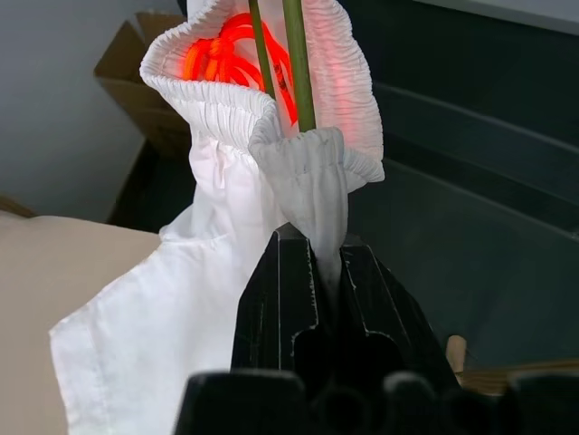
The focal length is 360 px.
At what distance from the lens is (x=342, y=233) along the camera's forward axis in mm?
74

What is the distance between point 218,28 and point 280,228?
0.366 ft

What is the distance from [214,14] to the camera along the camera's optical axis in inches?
5.73

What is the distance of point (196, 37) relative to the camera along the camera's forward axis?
15.1 centimetres

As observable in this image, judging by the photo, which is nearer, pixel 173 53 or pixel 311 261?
pixel 311 261

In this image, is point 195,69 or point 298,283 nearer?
point 298,283

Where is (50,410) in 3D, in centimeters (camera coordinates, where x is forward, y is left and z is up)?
(26.4, 17.5, -14.6)

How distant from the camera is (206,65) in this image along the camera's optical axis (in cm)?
15.4

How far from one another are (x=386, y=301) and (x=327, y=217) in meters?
0.020

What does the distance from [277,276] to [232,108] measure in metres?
0.073

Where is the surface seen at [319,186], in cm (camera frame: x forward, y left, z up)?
(7.3, -0.7, 0.6)

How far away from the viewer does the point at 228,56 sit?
15.4 centimetres

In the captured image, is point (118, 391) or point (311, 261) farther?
point (118, 391)

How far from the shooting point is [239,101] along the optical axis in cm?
11.7

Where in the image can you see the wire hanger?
[298, 63]

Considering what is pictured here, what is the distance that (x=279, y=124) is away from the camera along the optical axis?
3.97 inches

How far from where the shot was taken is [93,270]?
1.030 feet

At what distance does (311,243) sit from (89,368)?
27.7cm
